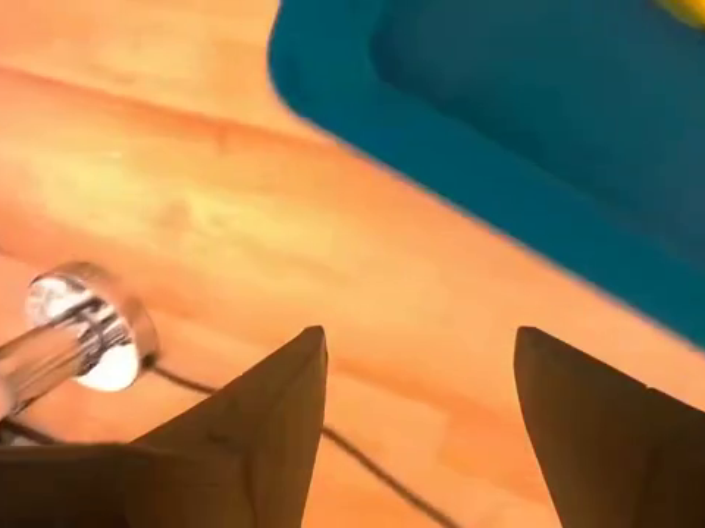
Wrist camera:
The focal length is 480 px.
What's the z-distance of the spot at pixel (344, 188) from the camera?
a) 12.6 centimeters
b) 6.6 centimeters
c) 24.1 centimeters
c
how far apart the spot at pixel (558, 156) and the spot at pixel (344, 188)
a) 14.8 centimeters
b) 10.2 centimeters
b
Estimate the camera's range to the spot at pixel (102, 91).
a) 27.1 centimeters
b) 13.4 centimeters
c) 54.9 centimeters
a
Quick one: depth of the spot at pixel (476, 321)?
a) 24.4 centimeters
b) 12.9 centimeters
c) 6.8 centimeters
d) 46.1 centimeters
a
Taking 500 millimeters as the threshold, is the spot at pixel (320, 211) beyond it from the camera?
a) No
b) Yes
a
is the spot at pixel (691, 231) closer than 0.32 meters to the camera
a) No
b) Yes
b
